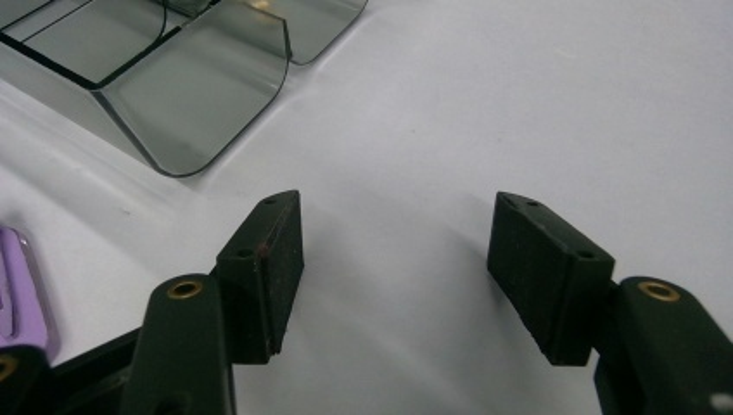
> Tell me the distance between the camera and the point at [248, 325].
Approximately 6 cm.
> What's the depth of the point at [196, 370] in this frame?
That's 5 cm.
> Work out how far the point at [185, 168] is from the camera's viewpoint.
The depth is 11 cm.
